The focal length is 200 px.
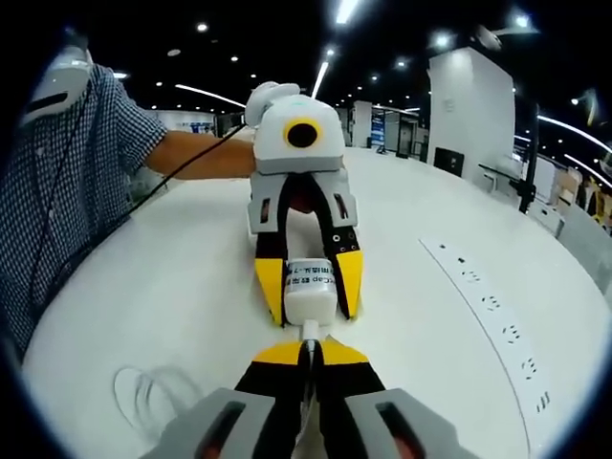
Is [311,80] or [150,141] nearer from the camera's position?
[150,141]

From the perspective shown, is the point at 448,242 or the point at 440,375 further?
the point at 448,242

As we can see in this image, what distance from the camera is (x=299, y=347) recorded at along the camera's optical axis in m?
0.10

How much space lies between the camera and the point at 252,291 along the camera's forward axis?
16.8cm

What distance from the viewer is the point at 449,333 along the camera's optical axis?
119 millimetres

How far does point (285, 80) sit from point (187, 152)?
19.465ft

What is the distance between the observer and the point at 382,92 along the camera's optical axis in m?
4.53

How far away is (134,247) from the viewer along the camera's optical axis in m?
0.23

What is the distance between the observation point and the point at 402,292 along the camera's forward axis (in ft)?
0.54

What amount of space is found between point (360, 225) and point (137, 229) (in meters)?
0.39

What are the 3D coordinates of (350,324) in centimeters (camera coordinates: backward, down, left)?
(-13.8, 6.1, -3.1)

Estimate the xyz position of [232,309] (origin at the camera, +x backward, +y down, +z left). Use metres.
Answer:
(-0.149, 0.054, 0.061)

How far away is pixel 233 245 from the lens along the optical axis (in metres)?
0.23

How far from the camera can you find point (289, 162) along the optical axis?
6.30 inches

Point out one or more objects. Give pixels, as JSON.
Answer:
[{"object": "Type-C cable", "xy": [311, 337]}, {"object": "white power strip", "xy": [496, 316]}]

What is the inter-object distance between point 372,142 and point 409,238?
21.807 ft

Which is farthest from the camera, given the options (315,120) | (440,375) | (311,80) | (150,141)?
(311,80)

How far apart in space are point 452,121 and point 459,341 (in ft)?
9.54
